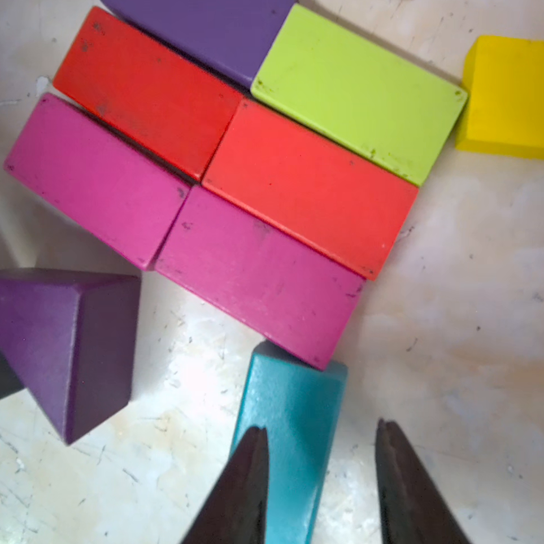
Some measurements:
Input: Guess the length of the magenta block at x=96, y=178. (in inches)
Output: 2.4 inches
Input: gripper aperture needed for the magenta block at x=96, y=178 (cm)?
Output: 2.9 centimeters
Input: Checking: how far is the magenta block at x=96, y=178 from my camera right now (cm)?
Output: 12.3 centimeters
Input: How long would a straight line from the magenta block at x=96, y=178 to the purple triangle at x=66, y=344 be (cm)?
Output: 4.8 centimeters
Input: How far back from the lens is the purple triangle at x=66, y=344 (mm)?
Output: 105 millimeters
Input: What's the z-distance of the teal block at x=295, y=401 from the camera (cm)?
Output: 11.4 centimeters
